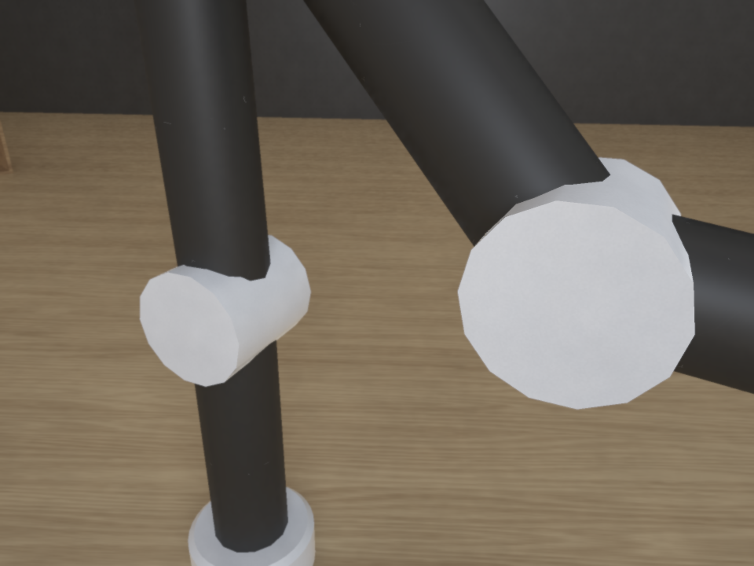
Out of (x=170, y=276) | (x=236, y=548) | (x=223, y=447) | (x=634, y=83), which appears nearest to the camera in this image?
(x=170, y=276)

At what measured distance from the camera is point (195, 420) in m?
0.524

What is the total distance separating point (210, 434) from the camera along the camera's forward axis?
317mm

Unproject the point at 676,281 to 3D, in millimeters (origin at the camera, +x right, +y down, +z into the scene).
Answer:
(75, 0, 140)

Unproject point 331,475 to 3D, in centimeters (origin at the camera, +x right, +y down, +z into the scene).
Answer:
(-3.7, 15.9, 46.0)

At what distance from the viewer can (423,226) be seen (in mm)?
1075

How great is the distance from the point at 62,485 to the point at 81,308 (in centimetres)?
34.3

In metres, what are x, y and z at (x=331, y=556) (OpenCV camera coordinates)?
(-0.032, 0.191, 0.389)

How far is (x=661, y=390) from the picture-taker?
1.908 feet

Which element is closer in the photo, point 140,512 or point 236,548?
point 236,548

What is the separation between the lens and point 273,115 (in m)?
2.483

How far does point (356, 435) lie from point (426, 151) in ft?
1.244

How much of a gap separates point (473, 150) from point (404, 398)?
1.392ft

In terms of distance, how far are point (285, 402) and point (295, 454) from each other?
7.9 cm

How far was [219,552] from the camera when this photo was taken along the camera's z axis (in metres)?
0.349

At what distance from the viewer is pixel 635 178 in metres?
0.178

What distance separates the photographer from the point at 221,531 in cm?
34.7

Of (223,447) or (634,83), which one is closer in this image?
(223,447)

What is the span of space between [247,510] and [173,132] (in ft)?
0.730

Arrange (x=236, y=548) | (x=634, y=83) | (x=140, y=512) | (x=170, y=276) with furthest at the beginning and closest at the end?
(x=634, y=83), (x=140, y=512), (x=236, y=548), (x=170, y=276)

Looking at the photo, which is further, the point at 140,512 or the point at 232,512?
the point at 140,512

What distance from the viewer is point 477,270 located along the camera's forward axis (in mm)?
161

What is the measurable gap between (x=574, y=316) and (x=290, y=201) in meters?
1.114
